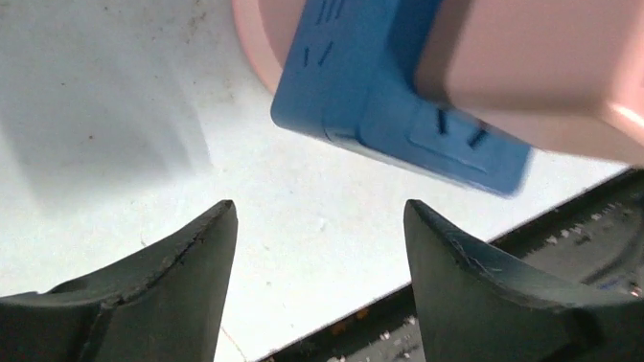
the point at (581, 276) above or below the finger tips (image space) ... below
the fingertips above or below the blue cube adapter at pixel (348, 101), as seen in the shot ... below
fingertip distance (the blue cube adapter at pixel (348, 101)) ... 6.4 centimeters
